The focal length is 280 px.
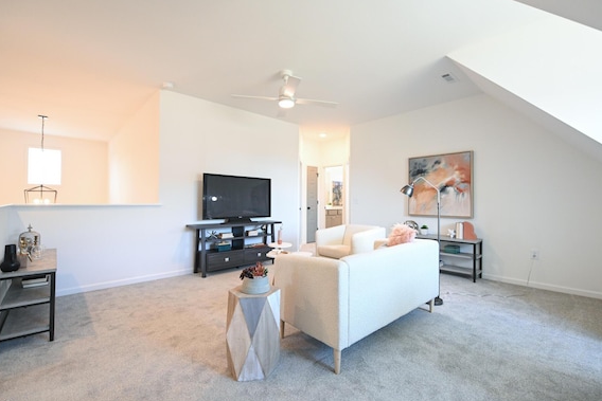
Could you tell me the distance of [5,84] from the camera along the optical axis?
3.92 metres

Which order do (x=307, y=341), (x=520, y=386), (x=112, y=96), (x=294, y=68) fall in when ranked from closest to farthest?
1. (x=520, y=386)
2. (x=307, y=341)
3. (x=294, y=68)
4. (x=112, y=96)

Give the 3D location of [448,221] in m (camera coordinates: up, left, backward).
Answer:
(-0.34, -2.32, -4.21)

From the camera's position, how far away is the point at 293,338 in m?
2.23

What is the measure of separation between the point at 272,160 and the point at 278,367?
156 inches

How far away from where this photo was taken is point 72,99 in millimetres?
4551

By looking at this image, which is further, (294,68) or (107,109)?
(107,109)

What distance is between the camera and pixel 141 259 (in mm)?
3934

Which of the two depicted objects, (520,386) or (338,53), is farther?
(338,53)

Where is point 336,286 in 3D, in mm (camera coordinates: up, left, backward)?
(-535, -226, -1712)

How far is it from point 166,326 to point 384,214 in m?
3.82

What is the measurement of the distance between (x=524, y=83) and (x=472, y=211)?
204 cm

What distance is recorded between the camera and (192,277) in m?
4.05

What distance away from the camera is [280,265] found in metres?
2.14

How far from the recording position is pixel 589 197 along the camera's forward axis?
3.02 meters

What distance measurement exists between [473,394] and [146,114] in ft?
17.2

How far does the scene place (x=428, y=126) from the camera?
445 centimetres

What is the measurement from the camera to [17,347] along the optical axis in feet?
7.12

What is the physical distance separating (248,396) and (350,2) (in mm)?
2811

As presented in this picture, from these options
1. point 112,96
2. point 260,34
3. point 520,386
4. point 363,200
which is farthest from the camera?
point 363,200

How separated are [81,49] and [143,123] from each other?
1801 millimetres

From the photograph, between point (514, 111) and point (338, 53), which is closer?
point (338, 53)

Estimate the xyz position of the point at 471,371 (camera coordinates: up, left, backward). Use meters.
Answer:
(-1.10, -1.10, -1.72)
